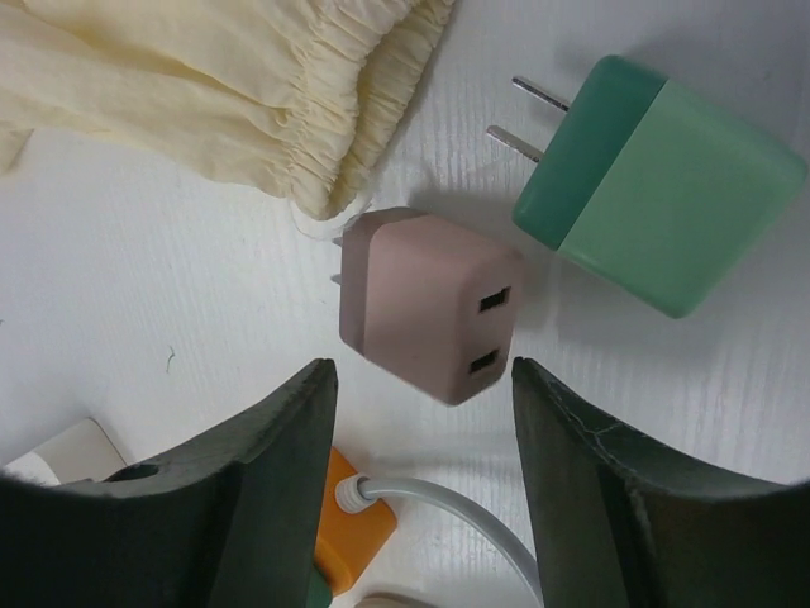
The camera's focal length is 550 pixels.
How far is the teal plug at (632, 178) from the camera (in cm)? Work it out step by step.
True size ≈ 4.1 cm
Edges: (583, 266), (683, 87)
Size in pixels = √((683 - 583)² + (266 - 87)²) = 205 px
Distance = focal length × true size / size in pixels = 550 × 4.1 / 205 = 11.0 cm
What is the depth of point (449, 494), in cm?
18.7
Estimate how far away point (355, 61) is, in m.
0.13
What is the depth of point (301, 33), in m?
0.13
